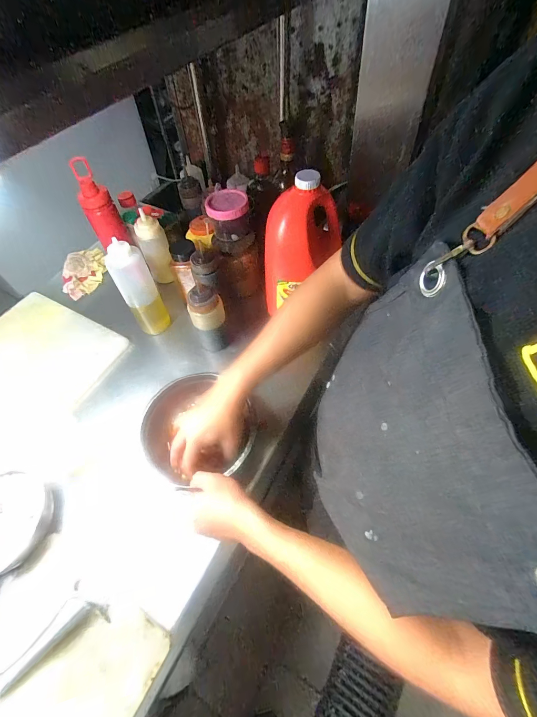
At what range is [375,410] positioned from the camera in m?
0.312

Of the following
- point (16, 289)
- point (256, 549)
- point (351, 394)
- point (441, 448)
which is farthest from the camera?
point (16, 289)

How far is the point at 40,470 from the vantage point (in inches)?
21.15

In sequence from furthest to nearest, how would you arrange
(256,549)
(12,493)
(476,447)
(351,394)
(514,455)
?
(12,493) > (256,549) > (351,394) > (476,447) > (514,455)

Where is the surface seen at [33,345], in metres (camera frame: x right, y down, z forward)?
(-0.525, -0.031, 0.686)

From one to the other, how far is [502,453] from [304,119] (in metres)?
0.702

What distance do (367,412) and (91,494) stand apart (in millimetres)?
489

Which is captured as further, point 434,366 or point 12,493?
point 12,493

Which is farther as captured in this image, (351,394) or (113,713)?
(113,713)

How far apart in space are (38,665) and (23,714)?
46mm

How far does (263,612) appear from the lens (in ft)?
3.889

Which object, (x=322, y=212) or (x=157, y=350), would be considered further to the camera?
(x=157, y=350)

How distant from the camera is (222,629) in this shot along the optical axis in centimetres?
114.6

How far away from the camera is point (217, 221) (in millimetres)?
646

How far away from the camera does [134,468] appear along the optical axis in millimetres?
581

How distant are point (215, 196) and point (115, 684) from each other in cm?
78.2

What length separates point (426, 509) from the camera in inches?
9.24

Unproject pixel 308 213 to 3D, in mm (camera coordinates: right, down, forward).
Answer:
(66, -249, 539)

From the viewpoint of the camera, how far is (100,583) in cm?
47.4

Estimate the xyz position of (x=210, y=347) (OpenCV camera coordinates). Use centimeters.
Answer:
(-12.8, -2.6, 68.9)

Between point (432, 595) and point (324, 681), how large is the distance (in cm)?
127.8

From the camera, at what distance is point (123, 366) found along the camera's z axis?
683 mm

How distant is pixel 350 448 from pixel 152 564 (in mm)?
396
